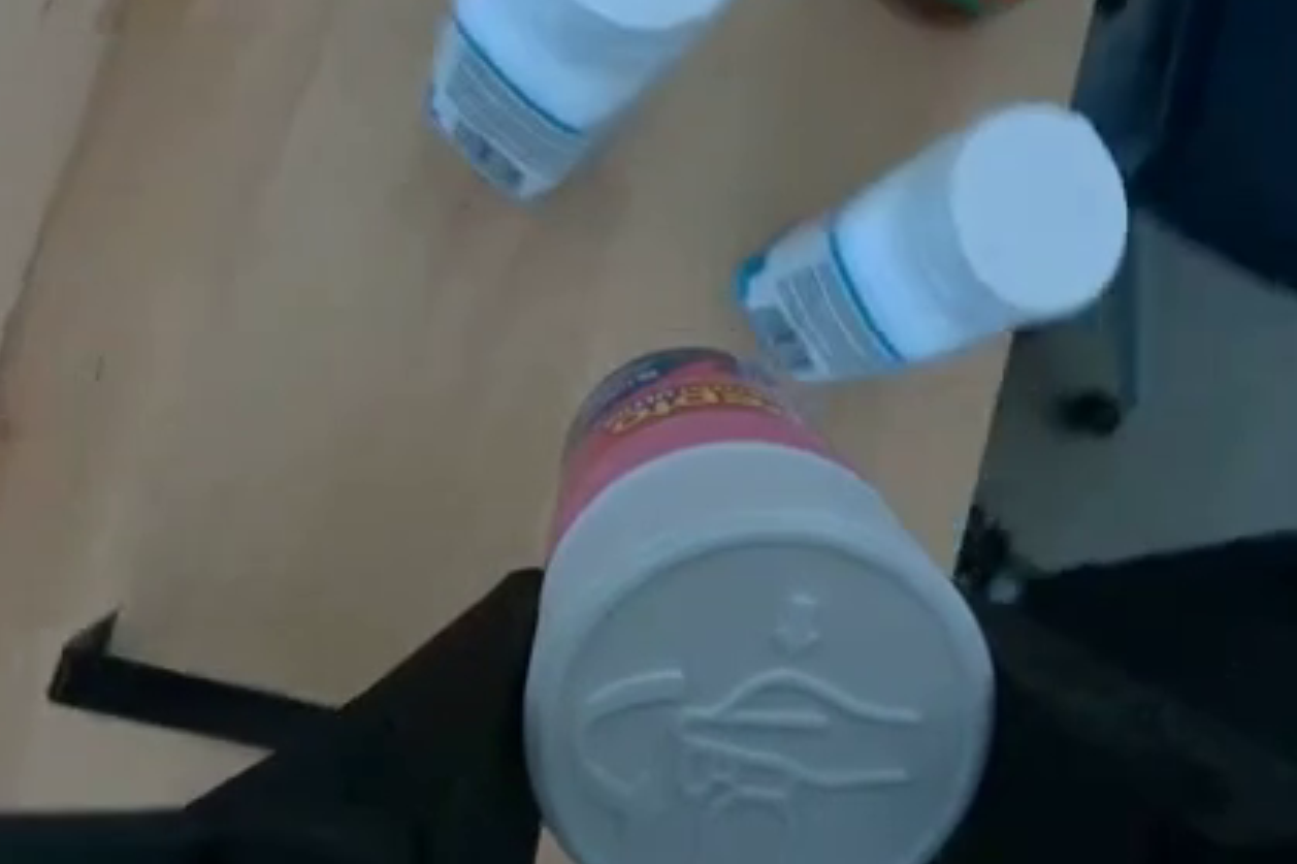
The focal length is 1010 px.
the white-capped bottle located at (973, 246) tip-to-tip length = 8.9 centimetres
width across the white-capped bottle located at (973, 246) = 3.7 centimetres
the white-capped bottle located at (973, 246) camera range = 18.0 centimetres
